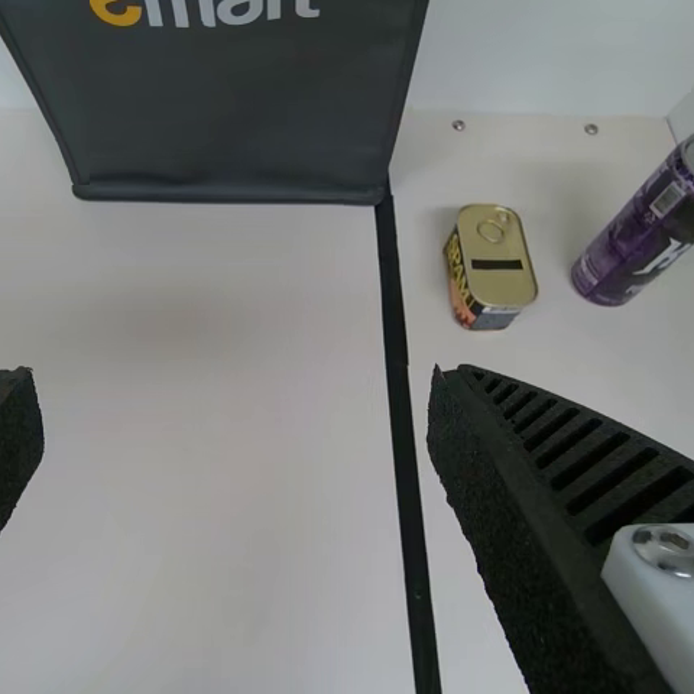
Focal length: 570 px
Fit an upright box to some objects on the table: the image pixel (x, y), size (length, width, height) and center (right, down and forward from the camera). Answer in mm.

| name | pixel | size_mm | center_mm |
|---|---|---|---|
| rectangular gold tin can | [492, 279] | [101, 61, 49] | [114, -63, 502] |

